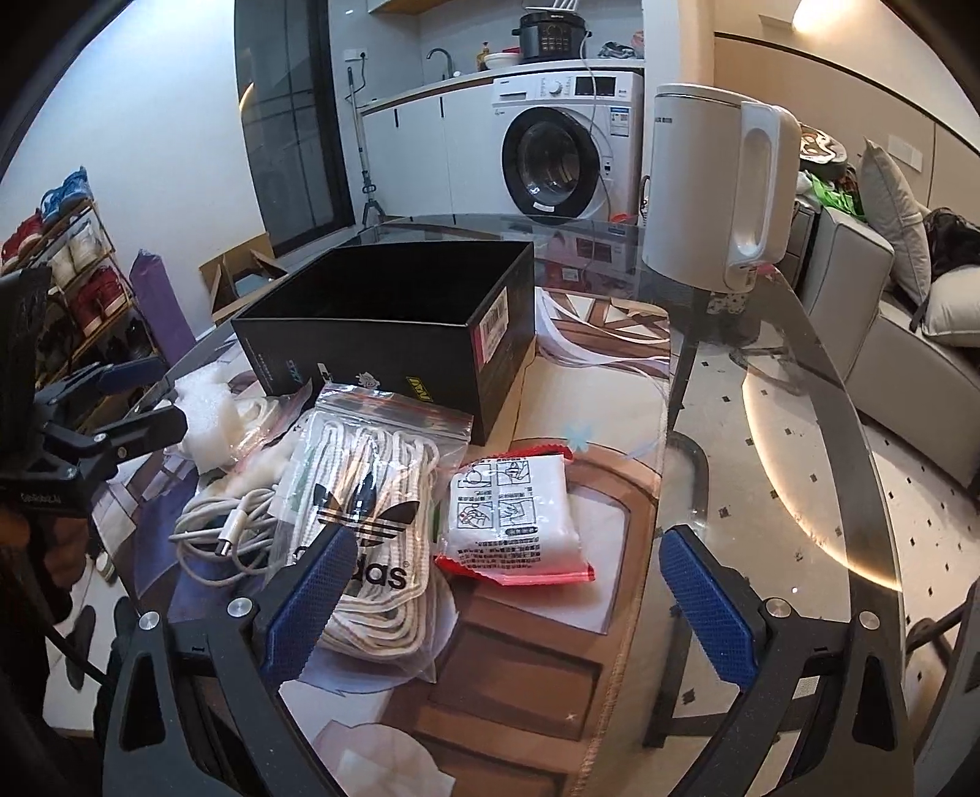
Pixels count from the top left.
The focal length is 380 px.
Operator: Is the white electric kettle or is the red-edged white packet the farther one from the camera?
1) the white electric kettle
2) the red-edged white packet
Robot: 1
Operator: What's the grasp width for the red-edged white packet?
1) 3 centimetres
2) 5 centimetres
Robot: 2
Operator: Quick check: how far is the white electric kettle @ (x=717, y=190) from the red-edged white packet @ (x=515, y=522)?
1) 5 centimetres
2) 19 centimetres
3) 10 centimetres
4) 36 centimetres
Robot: 4
